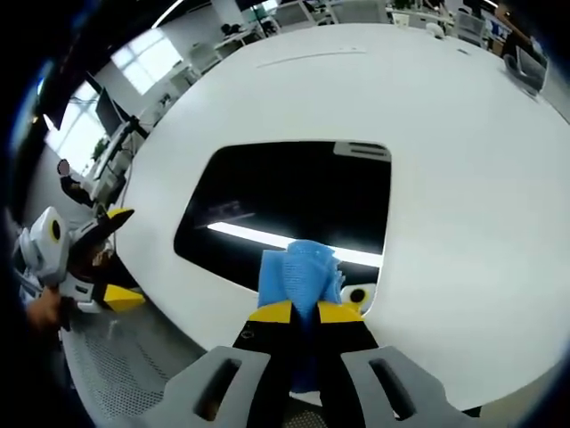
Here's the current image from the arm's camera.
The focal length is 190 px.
Question: how far is the surface at (185, 201) from the surface at (414, 264) in real life
I need it in inches. Format: JSON
Answer: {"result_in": 11.0}

Question: how far apart the surface at (212, 290) and the surface at (225, 128)
I need it in inches. Format: JSON
Answer: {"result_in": 10.1}

Question: What depth does the camera see the surface at (185, 201) at (inches)? Format: JSON
Answer: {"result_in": 9.2}

Question: What is the true 3D distance from the surface at (297, 130) to the surface at (245, 256) (inches)? Format: JSON
Answer: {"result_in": 6.3}

Question: What is the depth value of the surface at (245, 256) (inches)? Format: JSON
Answer: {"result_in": 6.4}

